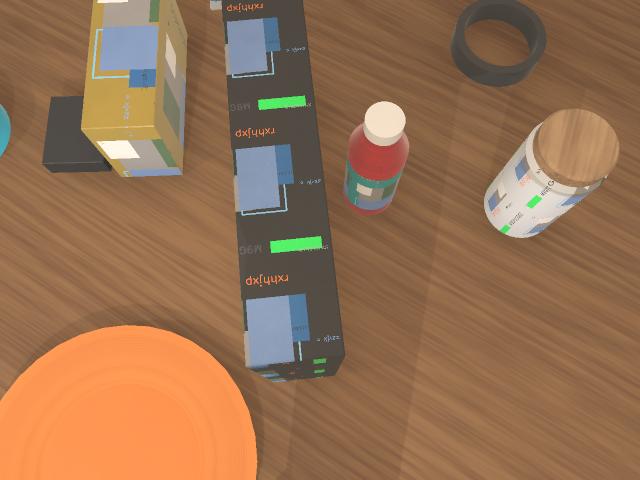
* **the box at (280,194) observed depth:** 0.32 m
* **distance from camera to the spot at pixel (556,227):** 0.52 m
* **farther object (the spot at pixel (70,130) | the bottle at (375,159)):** the spot at pixel (70,130)
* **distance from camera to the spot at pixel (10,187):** 0.53 m
